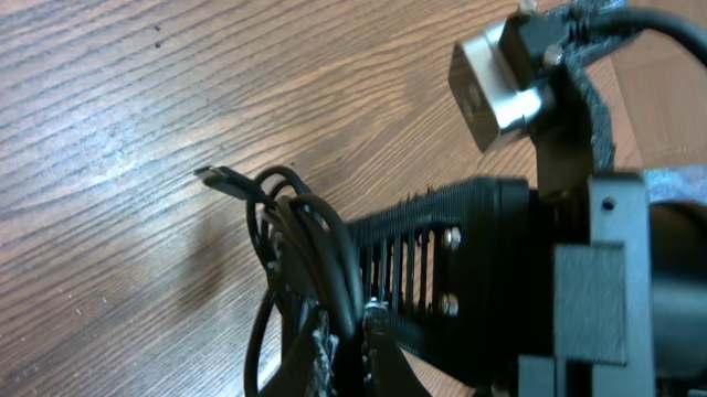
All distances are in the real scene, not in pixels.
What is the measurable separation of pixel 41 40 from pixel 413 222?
23.2 cm

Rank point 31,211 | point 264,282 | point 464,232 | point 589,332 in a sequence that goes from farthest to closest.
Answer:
point 264,282, point 31,211, point 464,232, point 589,332

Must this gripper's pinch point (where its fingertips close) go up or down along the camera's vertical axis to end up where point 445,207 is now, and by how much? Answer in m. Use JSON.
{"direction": "up", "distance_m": 0.031}

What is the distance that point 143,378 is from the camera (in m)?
0.21

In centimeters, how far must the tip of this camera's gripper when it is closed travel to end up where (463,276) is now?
4.0

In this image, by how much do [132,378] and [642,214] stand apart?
0.26 m

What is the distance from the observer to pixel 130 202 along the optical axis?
0.22 meters

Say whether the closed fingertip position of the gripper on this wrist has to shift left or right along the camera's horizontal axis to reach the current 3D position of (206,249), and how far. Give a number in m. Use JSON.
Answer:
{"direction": "left", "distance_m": 0.099}

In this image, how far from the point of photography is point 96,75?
213 mm

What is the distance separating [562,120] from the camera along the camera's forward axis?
12.9 centimetres

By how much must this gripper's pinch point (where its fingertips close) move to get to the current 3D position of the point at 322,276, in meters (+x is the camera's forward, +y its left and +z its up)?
(0.001, 0.008, 0.013)

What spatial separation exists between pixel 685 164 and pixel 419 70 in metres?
0.66

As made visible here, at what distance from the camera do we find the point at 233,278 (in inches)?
9.84

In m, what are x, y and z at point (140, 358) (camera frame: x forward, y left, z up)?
(0.215, 0.129, -0.097)

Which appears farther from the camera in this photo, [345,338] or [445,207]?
[445,207]

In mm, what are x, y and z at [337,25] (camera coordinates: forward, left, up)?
(316, 15, 153)

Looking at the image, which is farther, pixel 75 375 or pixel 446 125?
pixel 446 125

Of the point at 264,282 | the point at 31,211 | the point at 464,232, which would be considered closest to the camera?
the point at 464,232

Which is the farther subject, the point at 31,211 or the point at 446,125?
the point at 446,125

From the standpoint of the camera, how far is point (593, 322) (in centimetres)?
8.3

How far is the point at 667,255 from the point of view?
0.10 metres

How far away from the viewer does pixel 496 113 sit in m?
0.13

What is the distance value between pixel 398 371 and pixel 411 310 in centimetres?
5.8

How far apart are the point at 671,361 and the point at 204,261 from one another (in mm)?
235

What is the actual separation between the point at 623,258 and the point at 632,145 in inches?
31.88

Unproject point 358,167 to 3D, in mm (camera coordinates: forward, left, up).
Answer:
(318, -3, 28)

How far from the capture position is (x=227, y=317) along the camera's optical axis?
9.65 inches
